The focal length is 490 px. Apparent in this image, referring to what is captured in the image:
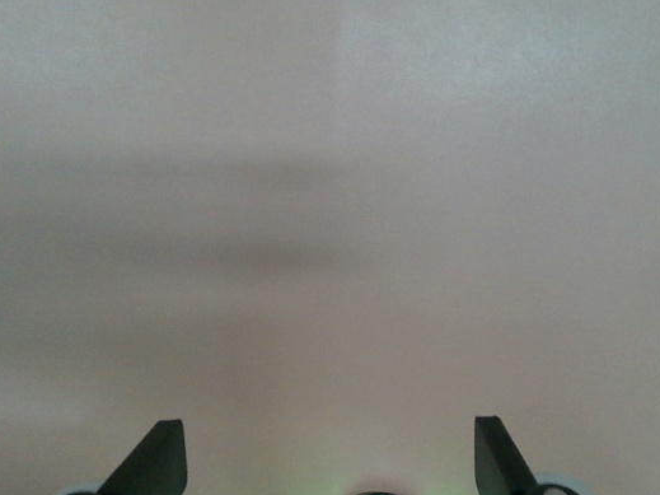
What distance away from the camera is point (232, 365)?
68.4 cm

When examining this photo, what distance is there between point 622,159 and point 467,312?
25.9 centimetres

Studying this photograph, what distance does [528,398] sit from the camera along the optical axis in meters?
0.650

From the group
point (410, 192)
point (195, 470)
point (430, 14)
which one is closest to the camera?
point (430, 14)

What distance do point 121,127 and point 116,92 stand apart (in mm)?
41

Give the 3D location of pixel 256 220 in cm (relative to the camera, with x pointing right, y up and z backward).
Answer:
(-9.1, 3.3, -62.0)

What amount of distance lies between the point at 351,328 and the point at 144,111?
0.370 meters

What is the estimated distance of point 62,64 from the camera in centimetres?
59.1

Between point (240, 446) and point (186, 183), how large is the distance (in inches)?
15.12

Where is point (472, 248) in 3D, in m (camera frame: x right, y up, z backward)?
(0.176, -0.002, -0.599)

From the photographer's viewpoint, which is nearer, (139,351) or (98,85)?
(98,85)

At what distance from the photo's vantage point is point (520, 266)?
0.598 metres

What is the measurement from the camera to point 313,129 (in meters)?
0.579

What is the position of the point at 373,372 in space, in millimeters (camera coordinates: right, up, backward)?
(59, -169, -664)

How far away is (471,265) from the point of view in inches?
23.81

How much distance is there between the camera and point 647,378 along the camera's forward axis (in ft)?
2.041

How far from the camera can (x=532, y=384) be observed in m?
0.644

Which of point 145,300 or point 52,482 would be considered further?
point 52,482

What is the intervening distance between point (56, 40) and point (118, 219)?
217 millimetres

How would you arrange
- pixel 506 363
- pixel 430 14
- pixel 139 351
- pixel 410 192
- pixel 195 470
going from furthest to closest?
1. pixel 195 470
2. pixel 139 351
3. pixel 506 363
4. pixel 410 192
5. pixel 430 14

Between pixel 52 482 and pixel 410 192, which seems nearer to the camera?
pixel 410 192

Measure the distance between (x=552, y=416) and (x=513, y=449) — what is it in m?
0.611

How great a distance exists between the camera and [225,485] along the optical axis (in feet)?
2.452
